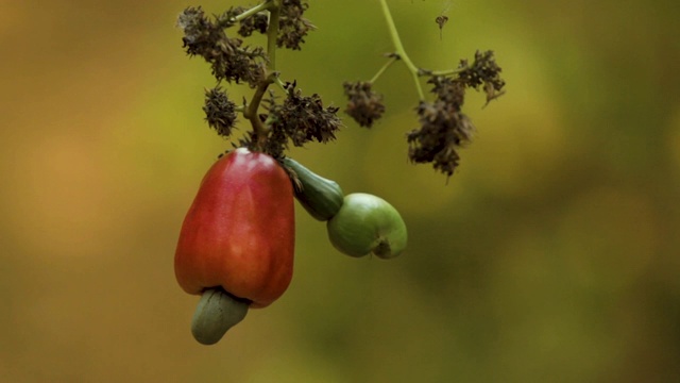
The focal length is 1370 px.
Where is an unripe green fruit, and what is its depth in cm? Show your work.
Position in the image: (368, 228)
Endpoints: (330, 219), (406, 236)
Apparent span = √((406 - 330)² + (236 - 219)²) = 78 px
Real span ≈ 3.6 cm
Depth = focal length × real span / apparent span = 1370 × 3.6 / 78 = 63.2 cm
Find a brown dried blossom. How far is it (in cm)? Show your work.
Position in the image: (363, 103)
Endpoints: (350, 82), (373, 121)
Apparent span = √((373 - 350)² + (121 - 82)²) = 45 px
Real span ≈ 1.8 cm
Depth = focal length × real span / apparent span = 1370 × 1.8 / 45 = 54.8 cm
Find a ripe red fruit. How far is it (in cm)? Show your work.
Position in the image: (240, 231)
Endpoints: (227, 290), (255, 152)
Apparent span = √((255 - 227)² + (290 - 152)²) = 141 px
Real span ≈ 6.3 cm
Depth = focal length × real span / apparent span = 1370 × 6.3 / 141 = 61.2 cm
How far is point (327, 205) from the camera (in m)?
0.64
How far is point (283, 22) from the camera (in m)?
0.61
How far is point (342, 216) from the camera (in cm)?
63.8
